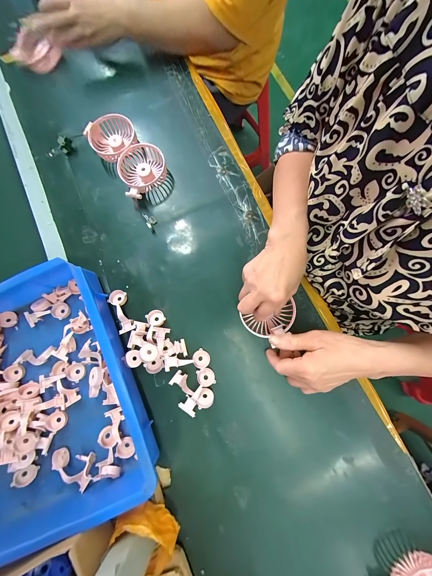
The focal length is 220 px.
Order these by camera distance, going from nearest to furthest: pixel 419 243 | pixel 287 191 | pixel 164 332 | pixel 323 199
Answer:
1. pixel 419 243
2. pixel 323 199
3. pixel 287 191
4. pixel 164 332

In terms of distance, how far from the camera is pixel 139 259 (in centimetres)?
41.3

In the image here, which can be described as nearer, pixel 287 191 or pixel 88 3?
pixel 287 191

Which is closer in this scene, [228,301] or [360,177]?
[360,177]

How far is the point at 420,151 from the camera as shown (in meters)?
0.187

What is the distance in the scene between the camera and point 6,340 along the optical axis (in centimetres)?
40.6

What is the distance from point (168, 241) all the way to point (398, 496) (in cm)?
54.7

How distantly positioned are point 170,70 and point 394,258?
0.583m

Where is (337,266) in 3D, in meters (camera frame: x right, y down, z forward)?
(0.175, -0.030, 0.317)

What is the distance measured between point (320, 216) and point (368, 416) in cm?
32.1

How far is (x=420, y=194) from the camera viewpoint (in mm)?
181

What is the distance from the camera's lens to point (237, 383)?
36.8 cm

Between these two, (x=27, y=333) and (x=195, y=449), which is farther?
(x=27, y=333)

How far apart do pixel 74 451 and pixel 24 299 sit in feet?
0.915

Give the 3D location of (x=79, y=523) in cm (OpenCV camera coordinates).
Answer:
(-18.1, 31.2, 29.2)

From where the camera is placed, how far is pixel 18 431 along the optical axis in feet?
1.134

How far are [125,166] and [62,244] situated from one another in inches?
7.70

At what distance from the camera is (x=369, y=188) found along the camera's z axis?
23.9 centimetres

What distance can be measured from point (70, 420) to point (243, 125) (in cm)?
144.2

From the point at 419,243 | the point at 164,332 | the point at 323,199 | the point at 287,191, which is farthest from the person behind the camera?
the point at 164,332

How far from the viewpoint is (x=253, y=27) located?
0.485m

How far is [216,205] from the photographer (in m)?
0.430

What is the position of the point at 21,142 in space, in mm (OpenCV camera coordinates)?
(-418, -311, 472)
